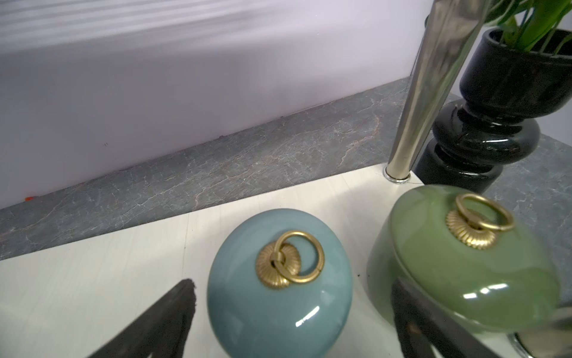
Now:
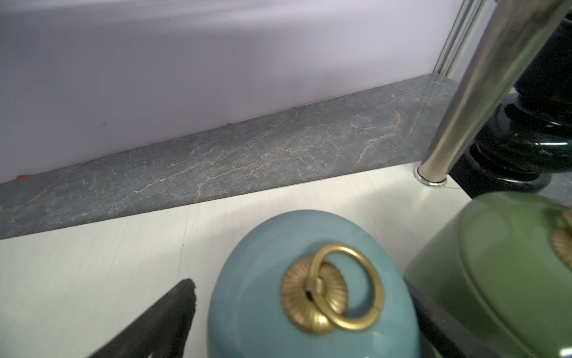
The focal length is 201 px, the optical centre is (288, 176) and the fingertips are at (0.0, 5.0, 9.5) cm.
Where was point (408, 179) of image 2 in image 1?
[378, 178]
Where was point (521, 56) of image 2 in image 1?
[447, 77]
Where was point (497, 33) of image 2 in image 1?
[427, 60]
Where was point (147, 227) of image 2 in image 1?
[151, 234]
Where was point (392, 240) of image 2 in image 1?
[362, 231]
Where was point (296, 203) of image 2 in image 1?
[281, 205]
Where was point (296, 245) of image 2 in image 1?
[267, 233]
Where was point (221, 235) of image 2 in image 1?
[217, 236]
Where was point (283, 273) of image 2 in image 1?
[258, 253]
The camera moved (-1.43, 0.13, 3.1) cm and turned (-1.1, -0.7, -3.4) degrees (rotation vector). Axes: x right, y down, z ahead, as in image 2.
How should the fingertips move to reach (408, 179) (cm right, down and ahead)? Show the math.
In image 1: (378, 178)
Lens distortion: small
With the camera's turn undone = (378, 178) rotated by (1.1, 0.7, 3.4) degrees = (381, 180)
Parallax in x = 381 - 408 = -27 px
Pixels from centre = 381 - 288 = 93 px
Depth = (focal length × move right - pixels from centre × move ahead) / parallax = (201 × (-1.43) - 93 × 3.1) / (-27) = (-287.43 - 288.3) / (-27) = -575.73 / (-27) = 21.3 cm
Right of the camera = (x - centre x) × depth / focal length = (408 - 288) × 21.3 / 201 = 12.7 cm
Down from the camera = (y - centre y) × depth / focal length = (179 - 176) × 21.3 / 201 = 0.3 cm
Offset = (right, down, depth) - fingertips = (12.7, 0.3, 21.3) - (0.0, 5.0, 9.5) = (12.7, -4.7, 11.8) cm
If I closed now, would that point be between the fingertips? no
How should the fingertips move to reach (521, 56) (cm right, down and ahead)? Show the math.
In image 1: (447, 77)
Lens distortion: small
With the camera's turn undone = (447, 77) rotated by (1.1, 0.7, 3.4) degrees = (458, 81)
Parallax in x = 458 - 521 = -63 px
Pixels from centre = 458 - 288 = 170 px
Depth = (focal length × move right - pixels from centre × move ahead) / parallax = (201 × (-1.43) - 170 × 3.1) / (-63) = (-287.43 - 527) / (-63) = -814.43 / (-63) = 12.9 cm
Right of the camera ≈ 15.1 cm
Down from the camera ≈ -7.3 cm
Offset = (right, down, depth) - fingertips = (15.1, -7.3, 12.9) - (0.0, 5.0, 9.5) = (15.1, -12.3, 3.4) cm
If I closed now, would that point be between the fingertips? no
